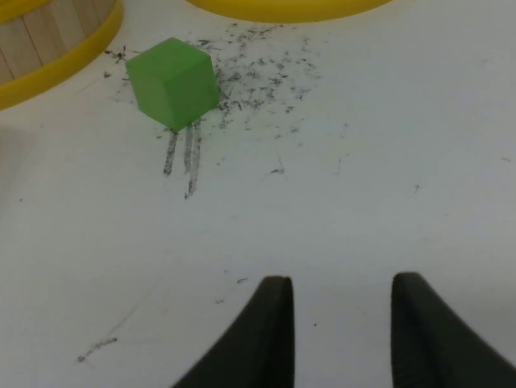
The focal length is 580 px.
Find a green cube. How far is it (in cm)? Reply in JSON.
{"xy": [173, 84], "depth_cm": 31.3}
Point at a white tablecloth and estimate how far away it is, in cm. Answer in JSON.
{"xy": [504, 119], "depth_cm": 32.9}
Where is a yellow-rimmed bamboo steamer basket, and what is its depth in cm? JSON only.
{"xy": [5, 55], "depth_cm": 33.6}
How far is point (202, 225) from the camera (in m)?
0.278
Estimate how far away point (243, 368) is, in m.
0.081
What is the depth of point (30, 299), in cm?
25.0
